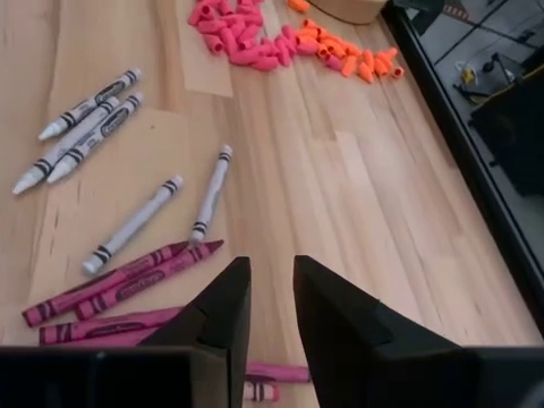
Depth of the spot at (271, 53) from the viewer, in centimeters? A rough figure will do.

35cm

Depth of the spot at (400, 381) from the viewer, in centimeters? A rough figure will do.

6cm

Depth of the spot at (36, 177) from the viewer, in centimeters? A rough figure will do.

19cm

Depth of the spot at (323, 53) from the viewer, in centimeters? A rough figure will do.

39cm

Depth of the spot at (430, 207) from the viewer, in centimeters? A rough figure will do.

35cm

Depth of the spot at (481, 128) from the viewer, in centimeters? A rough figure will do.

217cm

